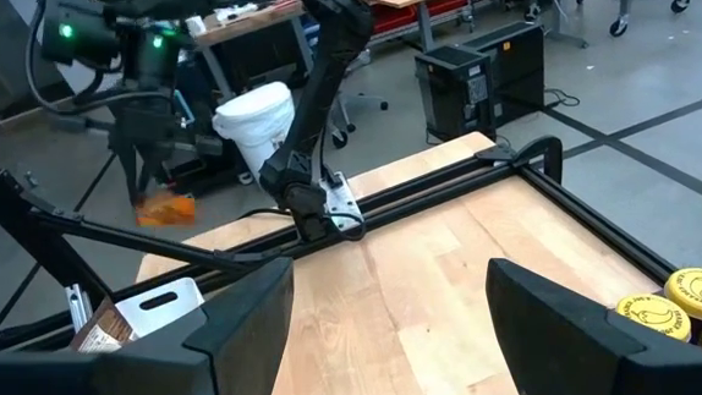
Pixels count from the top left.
Prompt: Estimate the true distance between the point at (43, 350) and the point at (345, 93). In meters, please. Just the number.
Response: 3.11

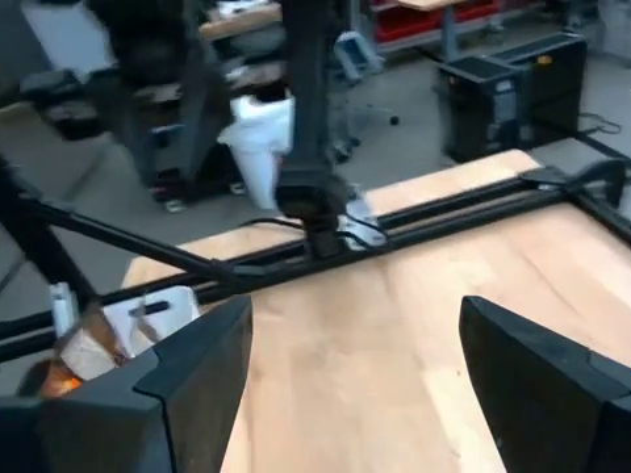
Prompt: Estimate the true distance between the point at (101, 155) and the point at (58, 318). In meters, please. Just the number.
Response: 3.73

